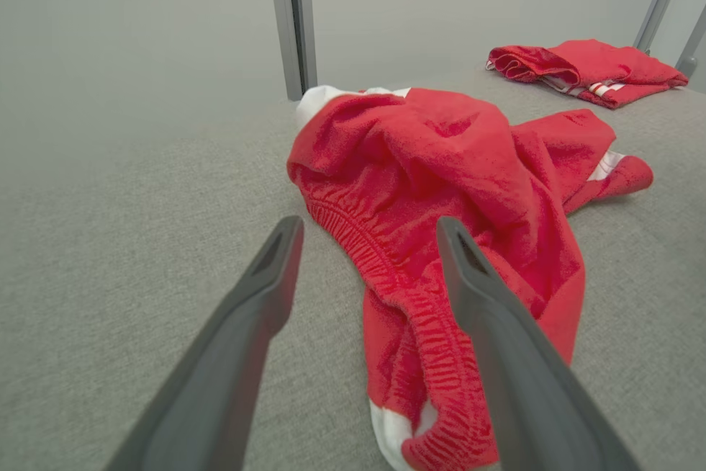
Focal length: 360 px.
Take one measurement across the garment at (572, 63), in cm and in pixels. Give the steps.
True size ≈ 19.5 cm
Endpoints: (510, 45), (664, 90)
Apparent size = √((664 - 510)² + (90 - 45)²) = 160 px
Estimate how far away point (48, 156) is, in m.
0.563
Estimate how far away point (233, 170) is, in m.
0.277
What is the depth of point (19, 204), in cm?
25.2
